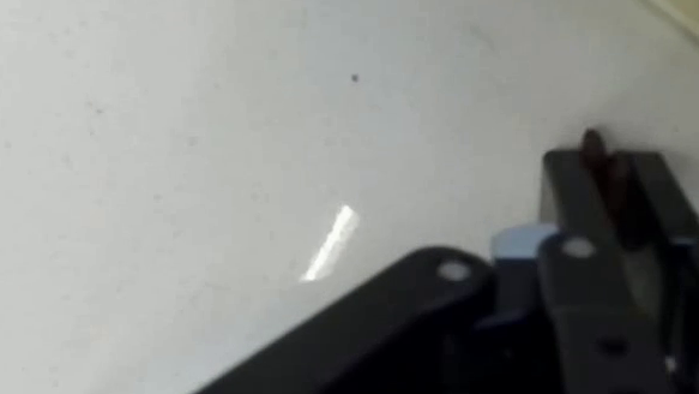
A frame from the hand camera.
**Which has the lower depth value, the surface at (446, 292) or the surface at (392, 77)? Format: JSON**
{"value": "surface at (446, 292)"}

**I'd like the distance from the camera to the dark brown coffee bean near (594, 145). Answer in m. Roughly is fine. Format: JSON**
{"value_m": 0.16}

**How much distance separates the camera from the surface at (31, 111), in m? Roughly is fine. Format: JSON**
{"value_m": 0.17}

**Check whether the distance from the camera to the surface at (122, 162) is below 0.08 metres. Format: JSON**
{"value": false}

**Is the camera closer to the surface at (449, 212) than to the surface at (537, 266)? Format: JSON**
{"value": false}

